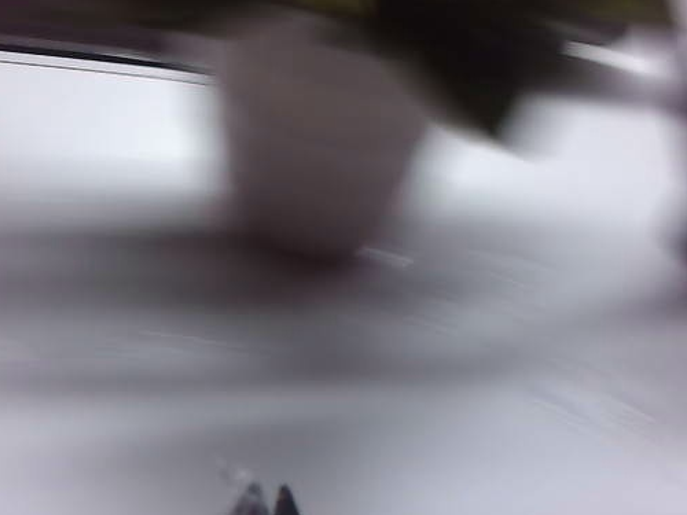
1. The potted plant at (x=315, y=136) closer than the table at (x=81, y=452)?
No
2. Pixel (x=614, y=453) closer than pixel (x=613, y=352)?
Yes
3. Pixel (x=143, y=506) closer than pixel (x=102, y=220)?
Yes
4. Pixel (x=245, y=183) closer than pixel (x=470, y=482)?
No
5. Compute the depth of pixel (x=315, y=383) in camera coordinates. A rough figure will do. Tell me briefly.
Measured from the camera, pixel (x=315, y=383) is 27 centimeters away.
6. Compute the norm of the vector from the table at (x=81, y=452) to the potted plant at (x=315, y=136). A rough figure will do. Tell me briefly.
The table at (x=81, y=452) and the potted plant at (x=315, y=136) sit about 16 centimeters from each other.
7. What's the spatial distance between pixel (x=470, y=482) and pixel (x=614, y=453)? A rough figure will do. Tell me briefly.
Straight-line distance, pixel (x=470, y=482) to pixel (x=614, y=453): 8 centimeters.
